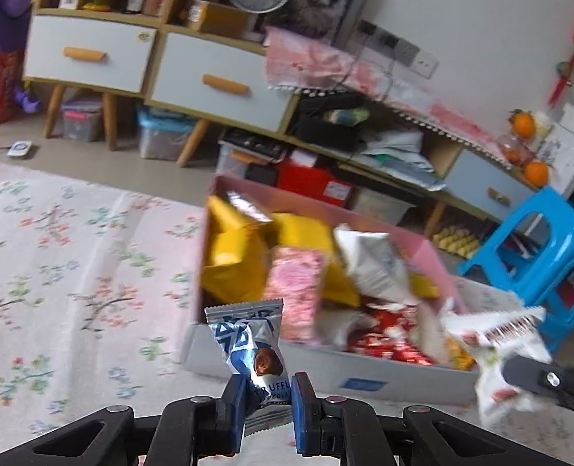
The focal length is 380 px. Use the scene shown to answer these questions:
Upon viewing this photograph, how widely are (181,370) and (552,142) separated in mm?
1614

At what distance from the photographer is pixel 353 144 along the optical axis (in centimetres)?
108.5

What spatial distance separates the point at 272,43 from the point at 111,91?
44.6 cm

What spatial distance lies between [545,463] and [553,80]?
1.72m

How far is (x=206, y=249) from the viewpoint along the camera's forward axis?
0.892ft

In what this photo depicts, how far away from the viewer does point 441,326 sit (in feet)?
1.08

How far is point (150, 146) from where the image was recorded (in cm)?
107.3

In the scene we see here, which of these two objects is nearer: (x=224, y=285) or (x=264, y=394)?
(x=264, y=394)

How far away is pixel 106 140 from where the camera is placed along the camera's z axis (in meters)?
1.09

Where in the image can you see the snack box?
(323, 383)

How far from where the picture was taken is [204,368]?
224 millimetres

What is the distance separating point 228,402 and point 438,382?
0.708ft

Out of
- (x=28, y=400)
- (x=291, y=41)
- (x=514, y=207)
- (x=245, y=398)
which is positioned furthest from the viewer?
(x=514, y=207)

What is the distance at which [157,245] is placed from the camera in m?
0.32

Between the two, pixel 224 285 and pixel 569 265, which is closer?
pixel 224 285

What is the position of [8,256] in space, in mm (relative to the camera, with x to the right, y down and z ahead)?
(-220, 10, 245)

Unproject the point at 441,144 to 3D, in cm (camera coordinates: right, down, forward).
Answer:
(50.6, -30.7, 117.7)

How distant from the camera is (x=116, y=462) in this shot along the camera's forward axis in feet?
0.22
